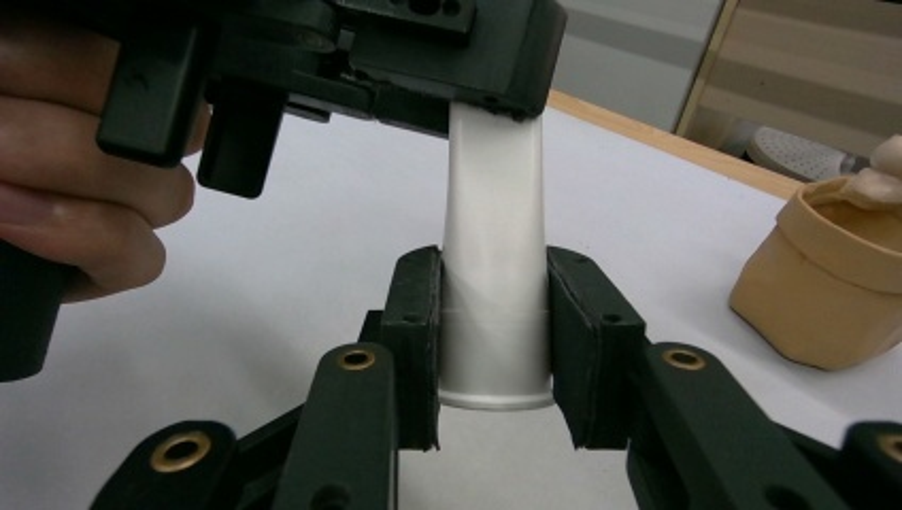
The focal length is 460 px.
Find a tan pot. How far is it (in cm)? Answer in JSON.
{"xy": [815, 294], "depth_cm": 21.0}
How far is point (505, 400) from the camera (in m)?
0.085
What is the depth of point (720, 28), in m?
1.209
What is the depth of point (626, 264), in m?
0.288
